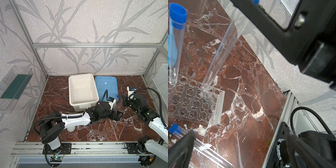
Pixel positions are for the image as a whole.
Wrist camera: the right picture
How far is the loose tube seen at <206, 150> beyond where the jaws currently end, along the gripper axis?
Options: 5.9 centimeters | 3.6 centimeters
5.9 centimeters

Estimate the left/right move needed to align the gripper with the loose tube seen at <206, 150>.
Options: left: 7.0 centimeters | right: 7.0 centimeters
left: 7.0 centimeters

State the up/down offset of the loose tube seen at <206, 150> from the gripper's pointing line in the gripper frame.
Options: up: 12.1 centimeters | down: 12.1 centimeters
down: 12.1 centimeters

